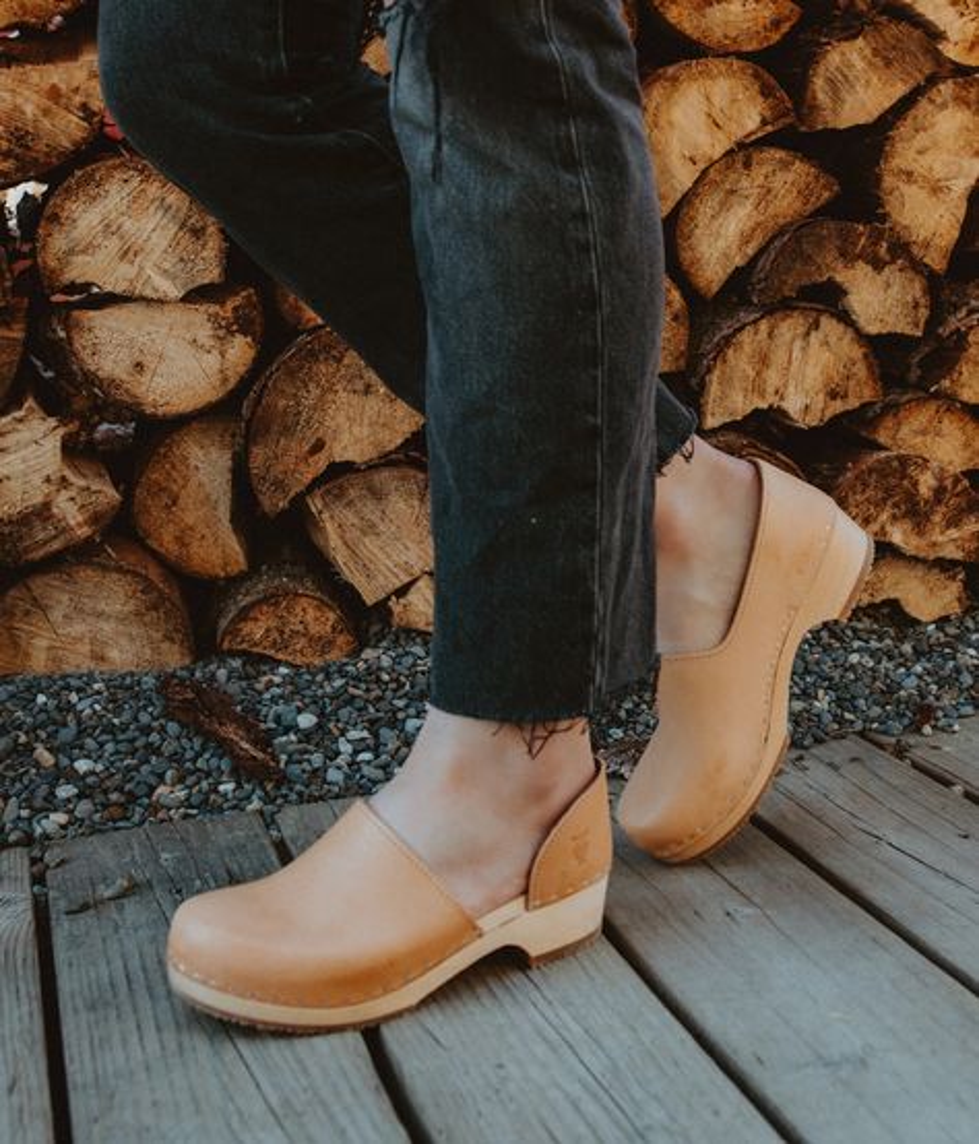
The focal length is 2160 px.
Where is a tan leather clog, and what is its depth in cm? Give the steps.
Pixel: (374, 924)
Opposite edges: (168, 973), (606, 870)
Size in pixels = √((606 - 168)² + (973 - 870)²) = 450 px
Real size ≈ 24.1 cm
Distance from the camera = focal length · real size / size in pixels = 2160 · 24.1 / 450 = 115.7 cm
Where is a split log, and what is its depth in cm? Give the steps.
Pixel: (155, 352)
Opposite edges: (54, 364), (261, 337)
Size in pixels = √((261 - 54)² + (364 - 337)²) = 209 px
Real size ≈ 16.1 cm
Distance from the camera = focal length · real size / size in pixels = 2160 · 16.1 / 209 = 166.4 cm
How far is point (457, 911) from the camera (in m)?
1.170
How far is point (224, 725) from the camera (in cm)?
154.8
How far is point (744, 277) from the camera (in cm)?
183.3
